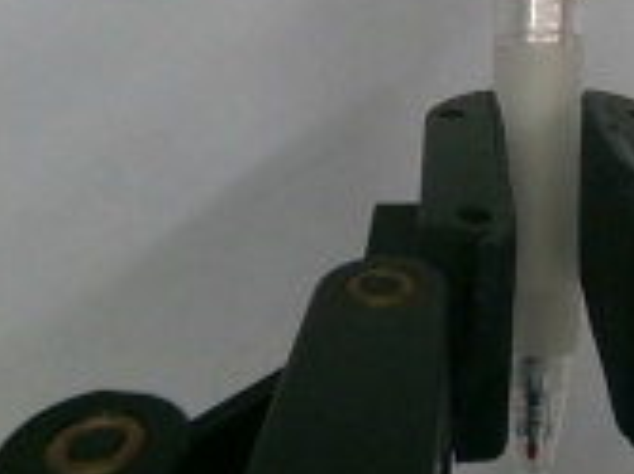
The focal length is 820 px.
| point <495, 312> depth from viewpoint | 7.9cm |
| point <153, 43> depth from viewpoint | 14.6cm |
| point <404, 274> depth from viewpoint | 7.7cm |
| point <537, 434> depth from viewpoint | 10.6cm |
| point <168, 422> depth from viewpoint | 6.7cm |
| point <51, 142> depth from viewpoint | 14.6cm |
